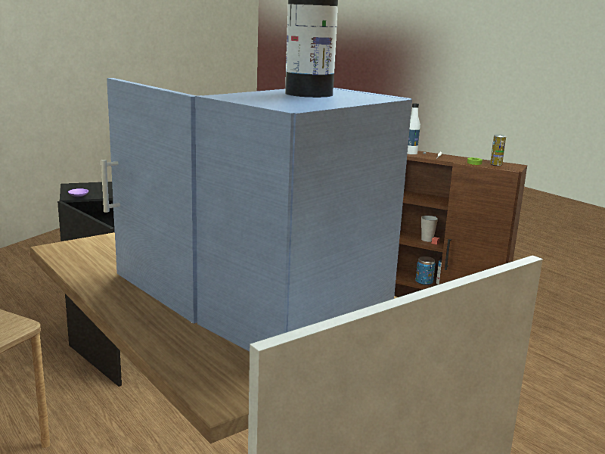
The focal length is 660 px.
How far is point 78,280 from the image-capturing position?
142.5cm

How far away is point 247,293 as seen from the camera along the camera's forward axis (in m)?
1.130

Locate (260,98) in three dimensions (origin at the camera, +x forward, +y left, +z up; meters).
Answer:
(1.120, 0.072, 0.219)

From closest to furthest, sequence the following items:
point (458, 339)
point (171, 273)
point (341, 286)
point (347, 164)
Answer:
point (458, 339), point (347, 164), point (341, 286), point (171, 273)

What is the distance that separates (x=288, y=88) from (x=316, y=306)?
1.282 ft

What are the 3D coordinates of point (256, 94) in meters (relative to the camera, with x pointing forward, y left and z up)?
(1.167, 0.081, 0.234)

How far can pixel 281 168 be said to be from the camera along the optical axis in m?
1.012

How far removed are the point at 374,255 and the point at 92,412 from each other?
166.4 cm

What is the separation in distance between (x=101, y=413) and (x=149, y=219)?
142.8cm

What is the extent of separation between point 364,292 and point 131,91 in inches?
23.14

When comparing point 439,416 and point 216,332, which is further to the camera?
point 216,332

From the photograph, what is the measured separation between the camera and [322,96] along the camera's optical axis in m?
1.171

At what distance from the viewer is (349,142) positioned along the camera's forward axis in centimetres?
109.1

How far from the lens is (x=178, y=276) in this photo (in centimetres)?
125.6

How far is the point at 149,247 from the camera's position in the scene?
1.324 m

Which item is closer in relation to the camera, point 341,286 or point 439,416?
point 439,416

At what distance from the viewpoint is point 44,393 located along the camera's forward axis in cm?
220.0

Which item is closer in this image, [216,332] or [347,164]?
[347,164]

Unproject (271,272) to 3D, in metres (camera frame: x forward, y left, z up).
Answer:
(1.077, 0.050, -0.075)

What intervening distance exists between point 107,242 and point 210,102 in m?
0.702

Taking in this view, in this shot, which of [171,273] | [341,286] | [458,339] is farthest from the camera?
[171,273]

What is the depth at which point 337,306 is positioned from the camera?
3.874 feet

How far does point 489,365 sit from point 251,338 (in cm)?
41.0
